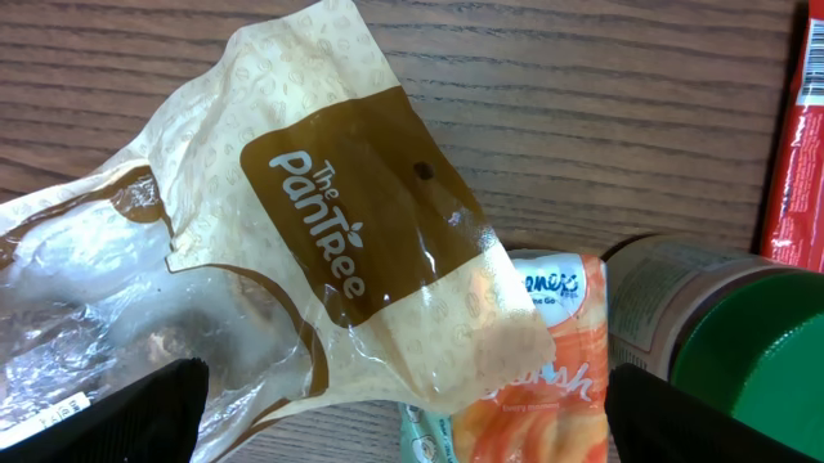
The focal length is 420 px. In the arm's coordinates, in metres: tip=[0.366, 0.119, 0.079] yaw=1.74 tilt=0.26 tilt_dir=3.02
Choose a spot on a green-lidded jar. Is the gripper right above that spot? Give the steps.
Green-lidded jar: pixel (716, 310)
Spot straight below the gripper: (398, 312)
Offset right in the image ~ 0.089 m
Offset up in the image ~ 0.008 m
Image right, in the arm's axes = (cos(yaw), sin(yaw)) = (cos(1.74), sin(1.74)) = (-0.168, 0.986)
Image up, in the arm's axes = (-sin(yaw), cos(yaw)) = (-0.986, -0.168)
Move = offset right * image right + offset up * image up = 0.089 * (-0.168, 0.986) + 0.008 * (-0.986, -0.168) = (-0.023, 0.086) m
New position = tip + move = (0.366, 0.119) + (-0.023, 0.086) = (0.343, 0.205) m
Length of the move = sqrt((-0.023)**2 + 0.086**2) = 0.089 m
Lined up (within 0.02 m)? 0.089 >= 0.02, so no
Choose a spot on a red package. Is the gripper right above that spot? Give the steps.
Red package: pixel (793, 239)
Spot straight below the gripper: (398, 312)
Offset right in the image ~ 0.165 m
Offset up in the image ~ 0.017 m
Image right, in the arm's axes = (cos(yaw), sin(yaw)) = (cos(1.74), sin(1.74)) = (-0.168, 0.986)
Image up, in the arm's axes = (-sin(yaw), cos(yaw)) = (-0.986, -0.168)
Move = offset right * image right + offset up * image up = 0.165 * (-0.168, 0.986) + 0.017 * (-0.986, -0.168) = (-0.044, 0.160) m
New position = tip + move = (0.366, 0.119) + (-0.044, 0.160) = (0.322, 0.279) m
Length of the move = sqrt((-0.044)**2 + 0.160**2) = 0.166 m
Lined up (within 0.02 m)? 0.166 >= 0.02, so no
